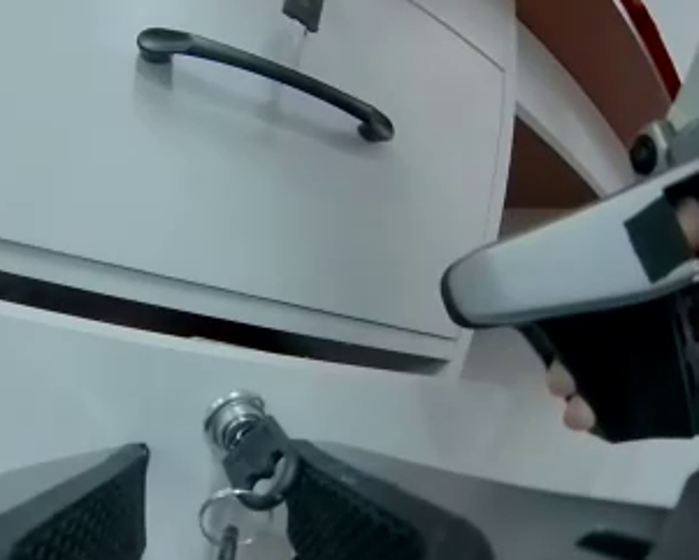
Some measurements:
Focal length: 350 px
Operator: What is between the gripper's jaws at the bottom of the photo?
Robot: A key in a lock
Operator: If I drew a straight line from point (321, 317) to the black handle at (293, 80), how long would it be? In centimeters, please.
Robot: 10.1 centimetres
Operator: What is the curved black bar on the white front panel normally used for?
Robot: Pulling it open
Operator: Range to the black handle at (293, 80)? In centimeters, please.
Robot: 12.3 centimetres
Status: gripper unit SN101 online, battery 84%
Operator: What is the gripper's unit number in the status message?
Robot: SN101
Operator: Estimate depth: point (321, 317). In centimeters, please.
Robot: 16.3 centimetres
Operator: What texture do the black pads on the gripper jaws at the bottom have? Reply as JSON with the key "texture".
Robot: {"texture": "bumpy grid"}
